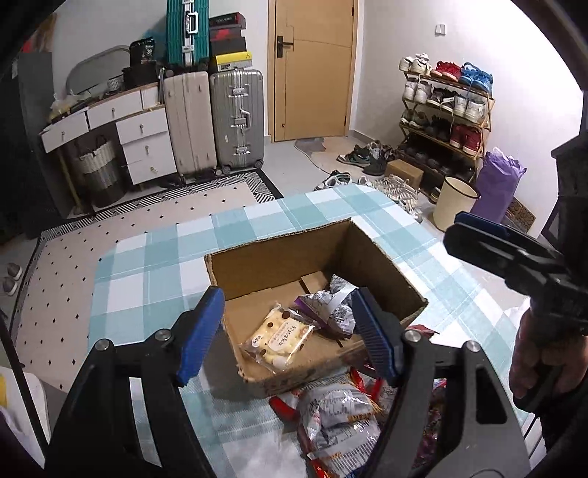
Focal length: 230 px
1. Is the surface at (439, 157) nearer to the camera than the surface at (139, 348), or the other way round?
The surface at (139, 348) is in front.
2. What is the true 3D distance from the surface at (162, 182) to the surface at (111, 204) (feet)?
Straight line: 1.6 feet.
3. For this image, is the camera closer to the surface at (162, 182) or not, when compared with the surface at (179, 128)? Return a boolean.
False
4. How far from the camera would you say the surface at (462, 219) is (feet)?
Its depth is about 0.6 feet.
5. Are the camera and the surface at (111, 204) less than 7 feet apart? Return a boolean.
True
